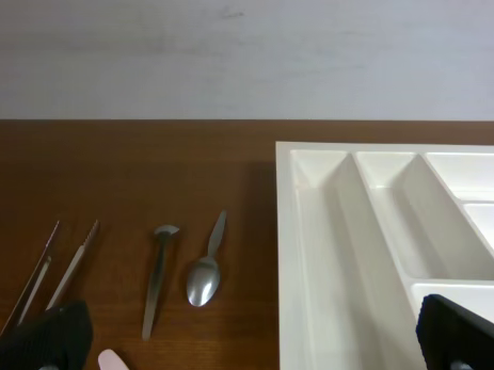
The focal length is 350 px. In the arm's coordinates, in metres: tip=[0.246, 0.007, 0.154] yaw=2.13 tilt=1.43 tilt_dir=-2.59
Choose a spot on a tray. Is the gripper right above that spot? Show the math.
Tray: at (461, 222)
Where the gripper would land: below the image
Gap right in the image ≈ 0.192 m
Gap up in the image ≈ 0.190 m
Image right, in the arm's axes = (cos(yaw), sin(yaw)) = (cos(2.13), sin(2.13)) = (-0.531, 0.848)
Image up, in the arm's axes = (-sin(yaw), cos(yaw)) = (-0.848, -0.531)
Move = gap right · image right + gap up · image up = 0.192 · (-0.531, 0.848) + 0.190 · (-0.848, -0.531) = (-0.263, 0.062) m
New position = tip + move = (0.246, 0.007) + (-0.263, 0.062) = (-0.017, 0.069) m
Length of the move = √((-0.263)² + 0.062²) = 0.270 m
Lined up (within 0.02 m)? 0.270 ≥ 0.02, so no
